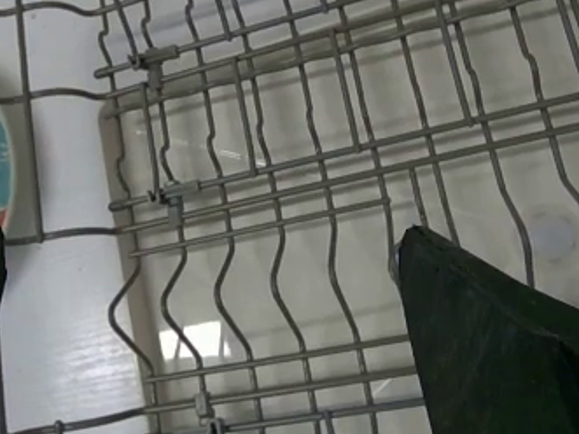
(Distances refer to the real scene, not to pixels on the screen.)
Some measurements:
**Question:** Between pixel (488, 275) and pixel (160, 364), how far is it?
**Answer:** about 29.8 cm

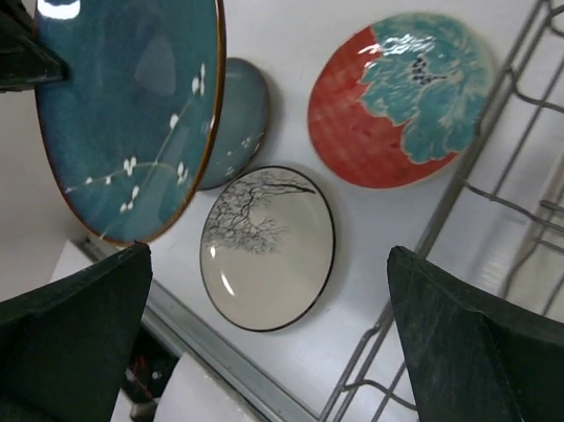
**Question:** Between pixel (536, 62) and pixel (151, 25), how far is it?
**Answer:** about 37.8 cm

